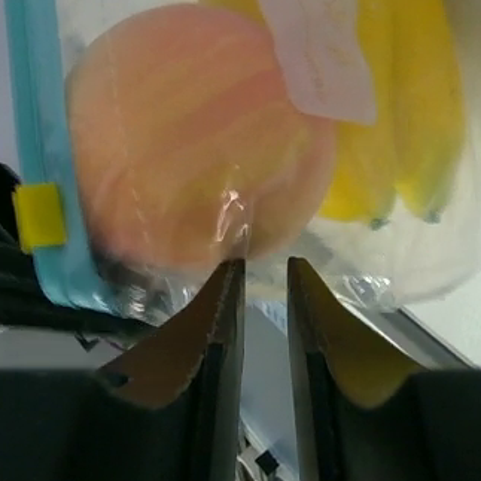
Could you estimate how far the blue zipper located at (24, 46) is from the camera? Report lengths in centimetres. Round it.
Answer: 12
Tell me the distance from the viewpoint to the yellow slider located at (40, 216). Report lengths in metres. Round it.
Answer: 0.13
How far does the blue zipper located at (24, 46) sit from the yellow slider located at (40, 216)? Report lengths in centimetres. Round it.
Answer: 4
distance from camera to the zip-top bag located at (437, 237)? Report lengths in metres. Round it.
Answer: 0.29
